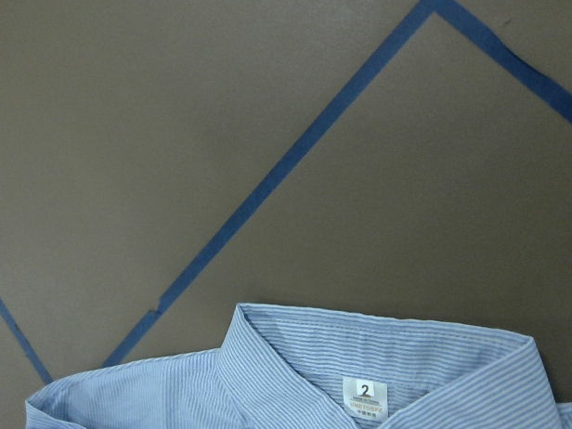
**Give me the depth of the spot at (138, 9). In millimeters, please.**
305 mm.

**Check whether the distance from the camera to the spot at (20, 190) exceeds 300 mm. (yes/no)**
Yes.

**Find the depth of the spot at (325, 189). In millimeters, please.**
253 mm.

**Please give distance of the spot at (318, 326) from the spot at (325, 189). In millimeters, please.**
81 mm.

**How far off is the spot at (295, 305) from the spot at (338, 254), in millimeters?**
41 mm.

**Give the depth of the spot at (318, 326) relative to the camera. In millimeters, please.**
253 mm.

**Tell me the distance from the viewpoint to the spot at (295, 305). In millimeters, please.**
261 mm.

**The spot at (138, 9) to the spot at (20, 190), how far, in millimeters?**
179 mm.

